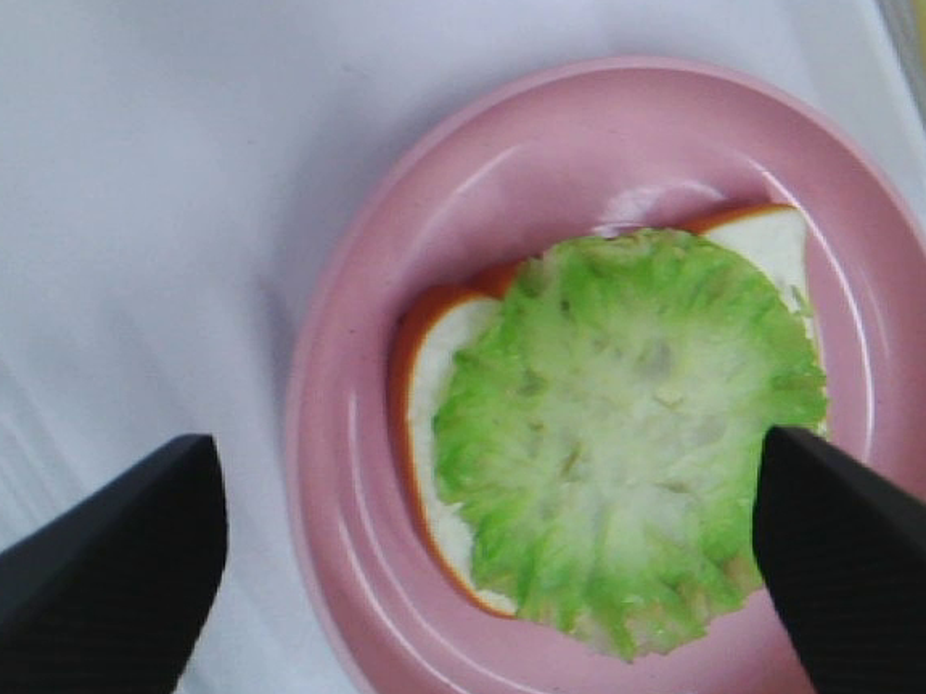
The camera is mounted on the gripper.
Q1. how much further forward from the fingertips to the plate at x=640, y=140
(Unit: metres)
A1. 0.136 metres

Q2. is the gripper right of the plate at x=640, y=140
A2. No

